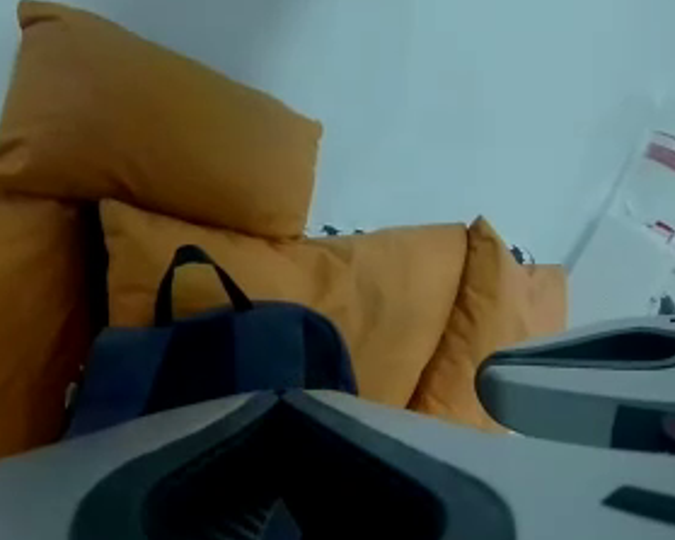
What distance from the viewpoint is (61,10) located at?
0.199 m

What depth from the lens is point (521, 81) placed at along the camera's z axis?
24.78 inches

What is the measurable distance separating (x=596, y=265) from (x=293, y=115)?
1.288m

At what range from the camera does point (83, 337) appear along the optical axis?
30.9cm

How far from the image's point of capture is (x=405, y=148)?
1.876 feet

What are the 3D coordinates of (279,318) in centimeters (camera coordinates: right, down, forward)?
(-3.6, 3.1, 22.9)

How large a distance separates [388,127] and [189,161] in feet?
1.121

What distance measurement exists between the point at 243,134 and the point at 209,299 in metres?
0.163

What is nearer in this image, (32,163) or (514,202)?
(32,163)

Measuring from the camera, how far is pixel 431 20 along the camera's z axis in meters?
0.460

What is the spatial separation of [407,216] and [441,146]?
0.139 meters

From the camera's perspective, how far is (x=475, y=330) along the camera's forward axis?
0.573 metres

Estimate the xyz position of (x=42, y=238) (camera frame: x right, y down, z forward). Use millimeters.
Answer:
(-252, -21, 251)

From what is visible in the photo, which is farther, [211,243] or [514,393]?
[211,243]

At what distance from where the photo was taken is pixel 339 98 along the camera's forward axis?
460 mm

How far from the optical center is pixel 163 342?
0.206 metres

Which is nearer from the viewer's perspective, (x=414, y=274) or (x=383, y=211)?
(x=414, y=274)
